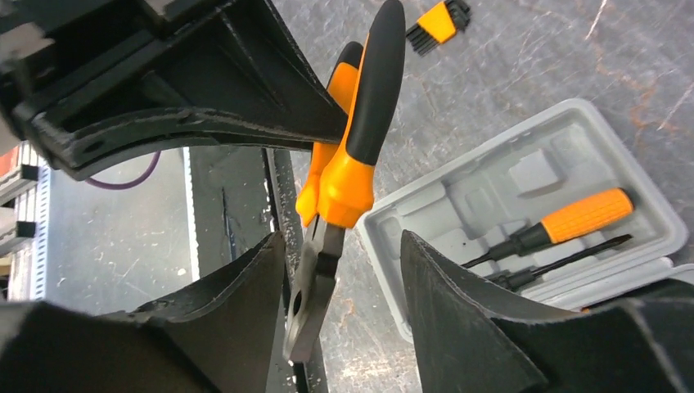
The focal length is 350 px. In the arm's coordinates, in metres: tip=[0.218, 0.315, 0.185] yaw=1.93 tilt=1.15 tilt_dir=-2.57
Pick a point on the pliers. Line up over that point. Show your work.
Pliers: at (335, 196)
Going straight down, the gripper lands at: (342, 238)
Error right in the picture ≈ 0.004 m
Error up in the picture ≈ 0.014 m
Picture right, in the arm's axes = (cos(yaw), sin(yaw)) = (cos(1.93), sin(1.93)) = (-0.352, 0.936)
Picture up, in the arm's axes = (-sin(yaw), cos(yaw)) = (-0.936, -0.352)
Move = error right * picture right + error up * picture up = 0.004 * (-0.352, 0.936) + 0.014 * (-0.936, -0.352) = (-0.015, -0.001) m
Target = tip + move = (0.218, 0.315) + (-0.015, -0.001) = (0.203, 0.314) m
Length of the move = sqrt((-0.015)^2 + (-0.001)^2) = 0.015 m
Lined up before moving (within 0.02 m)? 0.015 < 0.02, so yes
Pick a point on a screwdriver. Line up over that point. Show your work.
Screwdriver: at (591, 213)
Going straight down, the gripper lands at: (342, 238)
Error right in the picture ≈ 0.114 m
Error up in the picture ≈ 0.025 m
Picture right, in the arm's axes = (cos(yaw), sin(yaw)) = (cos(1.93), sin(1.93)) = (-0.352, 0.936)
Picture up, in the arm's axes = (-sin(yaw), cos(yaw)) = (-0.936, -0.352)
Move = error right * picture right + error up * picture up = 0.114 * (-0.352, 0.936) + 0.025 * (-0.936, -0.352) = (-0.064, 0.098) m
Target = tip + move = (0.218, 0.315) + (-0.064, 0.098) = (0.154, 0.413) m
Length of the move = sqrt((-0.064)^2 + 0.098^2) = 0.117 m
Lined up before moving (within 0.02 m)? 0.117 >= 0.02, so no
